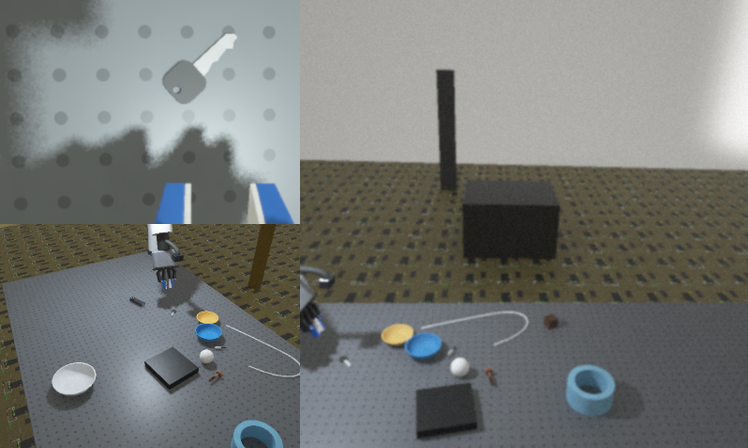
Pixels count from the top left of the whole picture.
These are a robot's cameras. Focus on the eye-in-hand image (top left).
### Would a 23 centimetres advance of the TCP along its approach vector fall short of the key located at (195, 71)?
Nope

